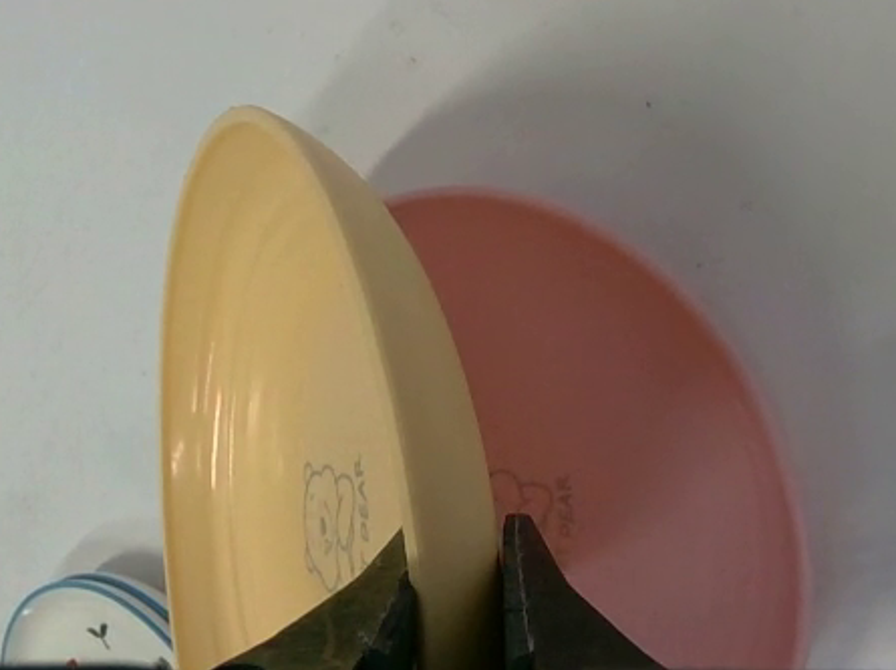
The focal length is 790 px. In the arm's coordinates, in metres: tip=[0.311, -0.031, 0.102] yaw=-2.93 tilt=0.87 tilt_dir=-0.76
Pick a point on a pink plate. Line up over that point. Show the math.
Pink plate: pixel (627, 435)
Spot straight below the gripper: (652, 453)
Offset right in the image ≈ -0.007 m
Offset up in the image ≈ 0.004 m
Image right, in the arm's axes = (cos(yaw), sin(yaw)) = (cos(-2.93), sin(-2.93)) = (-0.978, -0.210)
Image up, in the arm's axes = (-sin(yaw), cos(yaw)) = (0.210, -0.978)
Move = offset right × image right + offset up × image up = -0.007 × (-0.978, -0.210) + 0.004 × (0.210, -0.978) = (0.008, -0.002) m
Target = tip + move = (0.311, -0.031) + (0.008, -0.002) = (0.319, -0.033) m
Distance to move = √(0.008² + (-0.002)²) = 0.008 m
Lined up before the move (within 0.02 m)? 0.008 < 0.02, so yes
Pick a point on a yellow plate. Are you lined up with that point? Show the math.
Yellow plate: pixel (321, 435)
Spot straight below the gripper: (652, 453)
Offset right in the image ≈ -0.069 m
Offset up in the image ≈ 0.006 m
Image right, in the arm's axes = (cos(yaw), sin(yaw)) = (cos(-2.93), sin(-2.93)) = (-0.978, -0.210)
Image up, in the arm's axes = (-sin(yaw), cos(yaw)) = (0.210, -0.978)
Move = offset right × image right + offset up × image up = -0.069 × (-0.978, -0.210) + 0.006 × (0.210, -0.978) = (0.069, 0.009) m
Target = tip + move = (0.311, -0.031) + (0.069, 0.009) = (0.380, -0.022) m
Distance to move = √(0.069² + 0.009²) = 0.070 m
Lined up (within 0.02 m)? 0.070 ≥ 0.02, so no
